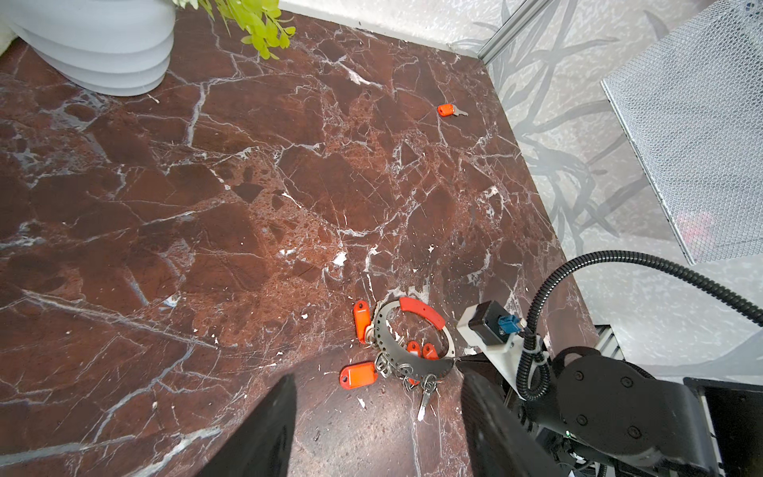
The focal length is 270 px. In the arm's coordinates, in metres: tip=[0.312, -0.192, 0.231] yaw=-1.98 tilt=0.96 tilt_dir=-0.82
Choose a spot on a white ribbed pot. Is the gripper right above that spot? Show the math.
White ribbed pot: at (104, 42)
Spot straight below the gripper: (268, 368)
Gap right in the picture ~ -0.165 m
Gap up in the picture ~ 0.225 m
Picture right, in the arm's axes = (cos(yaw), sin(yaw)) = (cos(-1.98), sin(-1.98)) = (-0.398, -0.917)
Picture up, in the arm's axes = (-sin(yaw), cos(yaw)) = (0.917, -0.398)
Move = gap right * picture right + gap up * picture up = -0.165 * (-0.398, -0.917) + 0.225 * (0.917, -0.398) = (0.272, 0.062) m
Target = tip + move = (0.312, -0.192) + (0.272, 0.062) = (0.584, -0.130) m
Distance to move = sqrt(0.272**2 + 0.062**2) = 0.279 m
Lined up (within 0.02 m)? 0.279 >= 0.02, so no
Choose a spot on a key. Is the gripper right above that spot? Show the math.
Key: at (430, 381)
Spot straight below the gripper: (268, 368)
Gap right in the picture ~ 0.206 m
Gap up in the picture ~ -0.021 m
Picture right, in the arm's axes = (cos(yaw), sin(yaw)) = (cos(-1.98), sin(-1.98)) = (-0.398, -0.917)
Picture up, in the arm's axes = (-sin(yaw), cos(yaw)) = (0.917, -0.398)
Move = gap right * picture right + gap up * picture up = 0.206 * (-0.398, -0.917) + (-0.021) * (0.917, -0.398) = (-0.101, -0.181) m
Target = tip + move = (0.312, -0.192) + (-0.101, -0.181) = (0.211, -0.373) m
Distance to move = sqrt((-0.101)**2 + (-0.181)**2) = 0.207 m
Lined up (within 0.02 m)? 0.207 >= 0.02, so no
